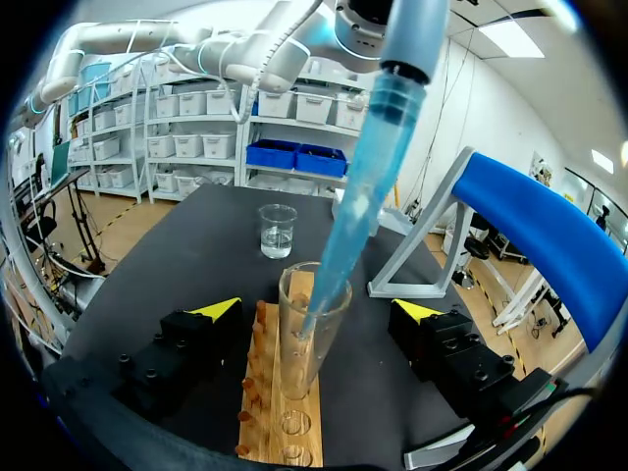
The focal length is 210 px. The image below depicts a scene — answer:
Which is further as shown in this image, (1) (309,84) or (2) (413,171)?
(2) (413,171)

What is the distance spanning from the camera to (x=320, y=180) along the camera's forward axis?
2.06m

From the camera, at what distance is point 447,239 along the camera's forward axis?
1963 mm

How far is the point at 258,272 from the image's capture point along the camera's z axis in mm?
337

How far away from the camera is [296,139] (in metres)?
2.09

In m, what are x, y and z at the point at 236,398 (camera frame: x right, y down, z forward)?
(-0.088, 0.184, 0.155)

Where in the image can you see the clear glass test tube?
[312,335]

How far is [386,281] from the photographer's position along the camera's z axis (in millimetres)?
315

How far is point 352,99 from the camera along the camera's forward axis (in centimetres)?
135.5

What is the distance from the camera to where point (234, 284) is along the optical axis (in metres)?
0.30

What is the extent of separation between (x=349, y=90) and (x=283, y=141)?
34.44 inches

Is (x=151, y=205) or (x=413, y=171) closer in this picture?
(x=151, y=205)

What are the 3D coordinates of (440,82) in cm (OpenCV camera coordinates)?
(144.8, -174.2, 167.7)

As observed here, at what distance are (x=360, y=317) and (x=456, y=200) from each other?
0.722 ft

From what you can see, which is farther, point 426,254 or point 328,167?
point 328,167

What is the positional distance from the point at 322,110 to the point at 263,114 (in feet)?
1.56

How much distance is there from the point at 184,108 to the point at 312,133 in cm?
136.5

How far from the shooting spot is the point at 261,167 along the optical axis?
1648mm
